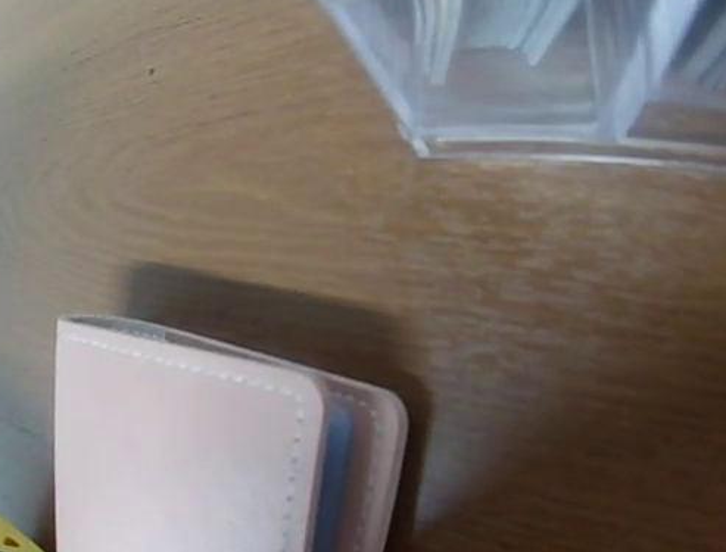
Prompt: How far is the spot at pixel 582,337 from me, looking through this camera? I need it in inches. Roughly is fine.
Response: ~3 in

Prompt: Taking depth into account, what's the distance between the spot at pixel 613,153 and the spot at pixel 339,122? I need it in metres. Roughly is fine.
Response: ~0.05 m

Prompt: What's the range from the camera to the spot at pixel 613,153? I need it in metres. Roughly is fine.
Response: ~0.08 m

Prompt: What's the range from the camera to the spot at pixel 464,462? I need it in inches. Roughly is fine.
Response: ~3 in

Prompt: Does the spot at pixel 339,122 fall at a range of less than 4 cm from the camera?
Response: No

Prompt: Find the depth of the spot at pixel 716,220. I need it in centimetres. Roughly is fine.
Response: ~7 cm

